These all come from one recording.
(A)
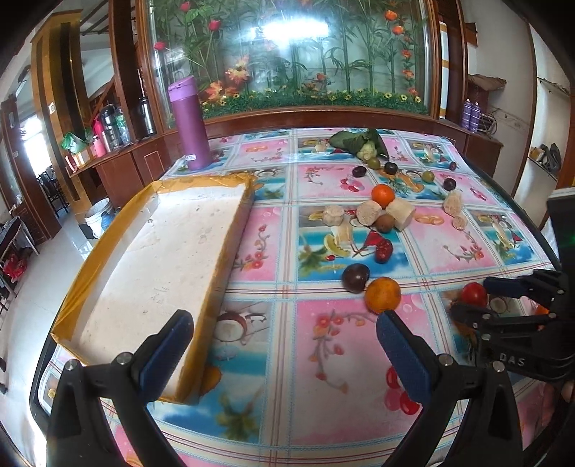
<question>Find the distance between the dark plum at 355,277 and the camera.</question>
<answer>0.186 m</answer>
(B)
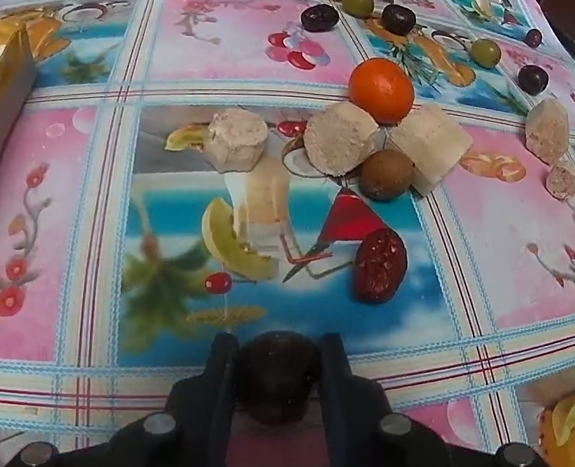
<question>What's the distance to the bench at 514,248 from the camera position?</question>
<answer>0.178 m</answer>
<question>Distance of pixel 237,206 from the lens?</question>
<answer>0.163 m</answer>
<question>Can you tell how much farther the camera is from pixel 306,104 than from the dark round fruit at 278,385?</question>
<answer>0.103 m</answer>
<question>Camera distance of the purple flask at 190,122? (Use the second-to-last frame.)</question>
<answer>0.388 m</answer>
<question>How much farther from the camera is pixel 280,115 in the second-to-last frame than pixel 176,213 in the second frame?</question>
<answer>0.952 m</answer>
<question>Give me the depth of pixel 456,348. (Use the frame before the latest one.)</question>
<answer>0.135 m</answer>
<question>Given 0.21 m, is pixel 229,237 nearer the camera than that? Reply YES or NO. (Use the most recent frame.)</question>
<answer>YES</answer>
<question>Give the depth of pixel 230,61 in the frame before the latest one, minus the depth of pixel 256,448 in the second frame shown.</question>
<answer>0.792 m</answer>
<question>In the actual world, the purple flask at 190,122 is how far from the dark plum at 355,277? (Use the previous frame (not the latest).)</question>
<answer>0.444 m</answer>
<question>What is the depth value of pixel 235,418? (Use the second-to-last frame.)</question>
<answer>0.121 m</answer>
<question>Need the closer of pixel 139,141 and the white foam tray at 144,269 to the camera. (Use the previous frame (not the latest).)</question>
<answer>the white foam tray at 144,269</answer>
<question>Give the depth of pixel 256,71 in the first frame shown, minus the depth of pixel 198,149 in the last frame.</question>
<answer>0.792 m</answer>
